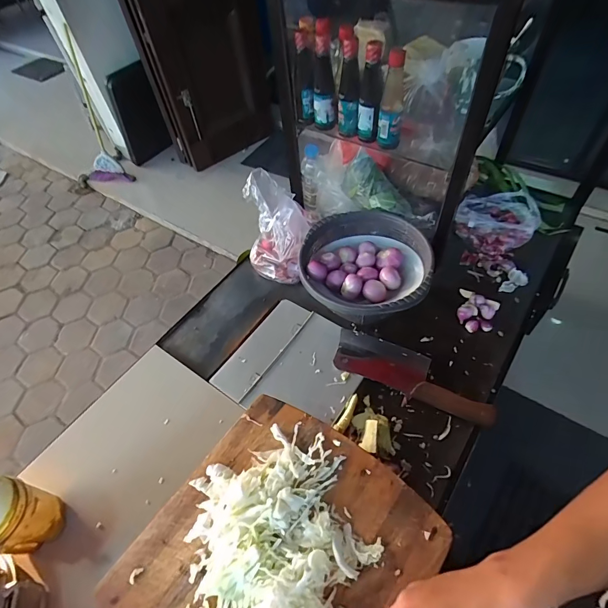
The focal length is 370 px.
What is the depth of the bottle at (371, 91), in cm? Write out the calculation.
Edge pixels: (376, 40), (366, 142)
Actual span ≈ 17.8 cm
Apparent span = √((376 − 366)² + (142 − 40)²) = 102 px
Depth = focal length × actual span ÷ apparent span = 370 × 17.8 ÷ 102 = 64.6 cm
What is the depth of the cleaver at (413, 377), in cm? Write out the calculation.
Edge pixels: (338, 345), (494, 409)
Actual span ≈ 30.1 cm
Apparent span = √((494 − 338)² + (409 − 345)²) = 169 px
Depth = focal length × actual span ÷ apparent span = 370 × 30.1 ÷ 169 = 65.9 cm
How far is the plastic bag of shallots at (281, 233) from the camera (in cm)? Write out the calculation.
Edge pixels: (265, 170), (279, 283)
Actual span ≈ 24.7 cm
Apparent span = √((279 − 265)² + (283 − 170)²) = 114 px
Depth = focal length × actual span ÷ apparent span = 370 × 24.7 ÷ 114 = 80.2 cm
